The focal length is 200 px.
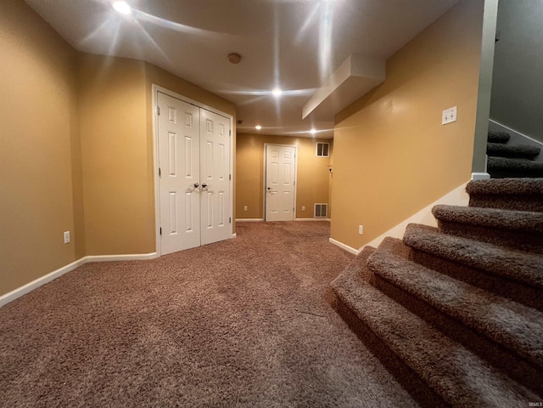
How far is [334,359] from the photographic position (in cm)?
102

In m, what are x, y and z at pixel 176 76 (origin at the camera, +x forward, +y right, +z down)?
(2.48, -1.19, -1.58)

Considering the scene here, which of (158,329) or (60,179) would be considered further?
(60,179)

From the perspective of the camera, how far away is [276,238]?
3447 millimetres

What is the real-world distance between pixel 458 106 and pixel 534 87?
4.60 feet

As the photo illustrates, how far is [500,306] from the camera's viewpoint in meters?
0.84

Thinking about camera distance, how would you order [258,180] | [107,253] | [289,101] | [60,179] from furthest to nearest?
1. [258,180]
2. [289,101]
3. [107,253]
4. [60,179]

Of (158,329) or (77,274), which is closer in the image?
(158,329)

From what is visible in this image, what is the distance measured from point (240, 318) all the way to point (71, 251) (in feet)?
6.50

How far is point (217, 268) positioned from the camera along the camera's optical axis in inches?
84.3

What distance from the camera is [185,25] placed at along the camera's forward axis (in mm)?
1704

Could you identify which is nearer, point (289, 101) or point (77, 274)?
point (77, 274)

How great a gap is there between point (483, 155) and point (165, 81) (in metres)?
3.14

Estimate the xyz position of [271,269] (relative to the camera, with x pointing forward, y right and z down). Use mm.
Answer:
(2100, 4, 693)

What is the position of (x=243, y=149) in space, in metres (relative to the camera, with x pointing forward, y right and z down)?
(5.02, -0.72, -1.38)

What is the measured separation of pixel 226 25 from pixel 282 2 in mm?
510

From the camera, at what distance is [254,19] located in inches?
64.3

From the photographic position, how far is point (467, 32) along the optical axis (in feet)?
4.64

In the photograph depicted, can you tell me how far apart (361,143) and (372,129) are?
201mm

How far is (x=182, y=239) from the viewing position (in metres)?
2.69

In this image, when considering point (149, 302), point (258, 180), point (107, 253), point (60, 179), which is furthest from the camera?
point (258, 180)

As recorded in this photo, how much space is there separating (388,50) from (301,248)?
243cm

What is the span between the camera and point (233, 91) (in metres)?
2.87
